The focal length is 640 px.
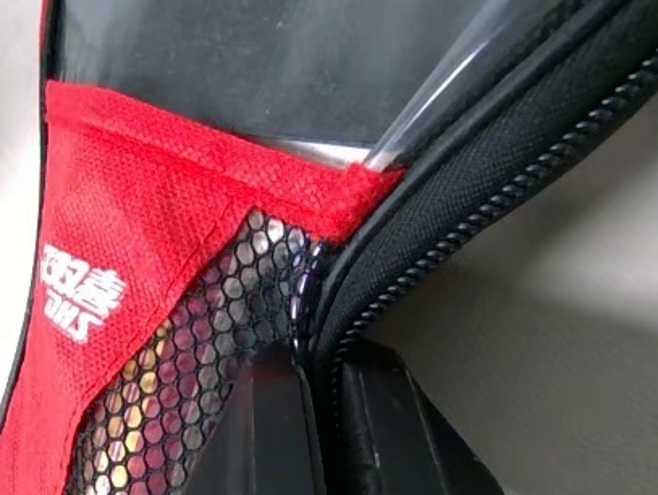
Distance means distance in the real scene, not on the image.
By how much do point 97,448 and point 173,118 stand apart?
0.196 feet

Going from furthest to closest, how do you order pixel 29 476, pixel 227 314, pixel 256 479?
pixel 29 476 > pixel 227 314 > pixel 256 479

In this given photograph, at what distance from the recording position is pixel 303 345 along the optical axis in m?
0.084

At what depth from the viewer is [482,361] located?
0.102 m

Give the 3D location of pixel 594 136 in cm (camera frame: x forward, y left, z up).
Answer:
(7.2, -2.8, 1.1)

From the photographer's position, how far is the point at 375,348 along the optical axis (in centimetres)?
8.3

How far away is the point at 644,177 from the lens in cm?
9.3

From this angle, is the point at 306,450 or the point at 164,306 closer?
the point at 306,450

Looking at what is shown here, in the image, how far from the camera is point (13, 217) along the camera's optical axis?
0.209 metres

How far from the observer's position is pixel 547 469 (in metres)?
0.096

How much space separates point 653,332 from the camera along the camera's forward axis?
3.59 inches

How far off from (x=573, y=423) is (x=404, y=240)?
41mm

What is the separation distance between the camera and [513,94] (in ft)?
0.231

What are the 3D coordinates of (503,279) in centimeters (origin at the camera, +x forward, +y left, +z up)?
(10.1, -2.6, -0.5)

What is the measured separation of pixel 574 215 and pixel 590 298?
0.48 inches

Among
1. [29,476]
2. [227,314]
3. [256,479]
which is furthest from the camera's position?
[29,476]

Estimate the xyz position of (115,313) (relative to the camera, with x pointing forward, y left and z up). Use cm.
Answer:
(10.9, 3.8, -1.2)

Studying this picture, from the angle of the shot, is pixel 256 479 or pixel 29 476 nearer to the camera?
pixel 256 479

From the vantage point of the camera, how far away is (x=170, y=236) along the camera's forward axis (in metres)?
0.103

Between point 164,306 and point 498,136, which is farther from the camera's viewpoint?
point 164,306

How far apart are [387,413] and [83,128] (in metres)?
0.085

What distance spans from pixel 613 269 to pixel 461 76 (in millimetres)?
39
